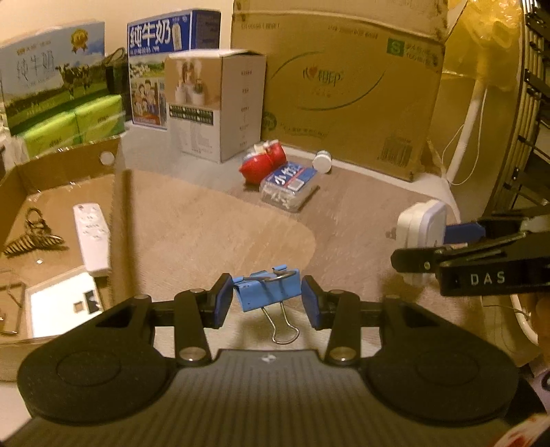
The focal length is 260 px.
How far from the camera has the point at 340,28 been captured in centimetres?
32.7

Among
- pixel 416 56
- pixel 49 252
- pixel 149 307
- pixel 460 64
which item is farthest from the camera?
pixel 460 64

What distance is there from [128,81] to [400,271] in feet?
2.307

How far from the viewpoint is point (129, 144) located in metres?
0.466

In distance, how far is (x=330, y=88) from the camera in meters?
0.396

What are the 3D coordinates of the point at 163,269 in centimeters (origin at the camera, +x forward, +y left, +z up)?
(23.4, 10.3, -5.1)

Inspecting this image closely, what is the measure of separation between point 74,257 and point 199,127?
27.9cm

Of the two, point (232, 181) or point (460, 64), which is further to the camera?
point (460, 64)

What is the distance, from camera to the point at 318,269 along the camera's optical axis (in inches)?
10.05

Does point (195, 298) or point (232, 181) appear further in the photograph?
point (232, 181)

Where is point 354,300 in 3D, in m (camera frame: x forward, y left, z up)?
(0.094, -0.034, -0.033)

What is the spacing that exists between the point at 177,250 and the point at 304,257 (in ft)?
0.440

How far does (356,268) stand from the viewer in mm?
259

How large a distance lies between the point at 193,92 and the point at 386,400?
42.8 cm

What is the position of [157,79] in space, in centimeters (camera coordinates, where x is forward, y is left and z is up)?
(46.8, 24.3, 30.3)

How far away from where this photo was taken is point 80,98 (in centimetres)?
41.6

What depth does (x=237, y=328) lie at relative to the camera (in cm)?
19.6

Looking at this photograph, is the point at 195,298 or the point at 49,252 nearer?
the point at 195,298

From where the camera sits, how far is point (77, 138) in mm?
406

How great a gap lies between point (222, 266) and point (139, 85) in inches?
20.17

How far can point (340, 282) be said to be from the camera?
243 millimetres

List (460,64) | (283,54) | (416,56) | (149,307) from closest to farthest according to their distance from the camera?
1. (149,307)
2. (416,56)
3. (283,54)
4. (460,64)

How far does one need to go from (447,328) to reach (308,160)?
0.417m
